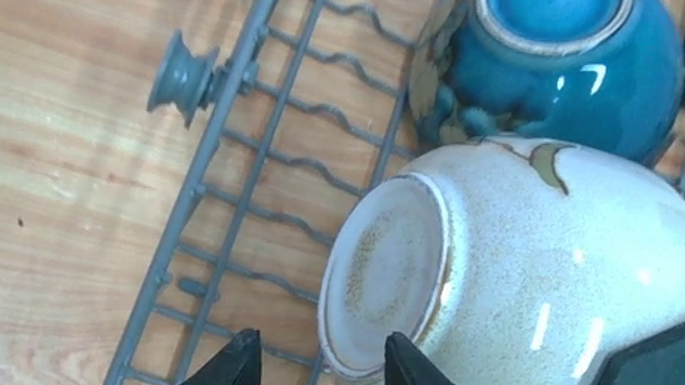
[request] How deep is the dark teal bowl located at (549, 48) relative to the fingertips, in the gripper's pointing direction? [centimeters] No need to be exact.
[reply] Estimated 14 centimeters.
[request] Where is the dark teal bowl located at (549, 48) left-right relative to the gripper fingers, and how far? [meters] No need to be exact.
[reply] Should be 0.08 meters to the right.
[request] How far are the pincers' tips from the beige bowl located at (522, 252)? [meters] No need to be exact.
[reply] Something like 0.05 meters.
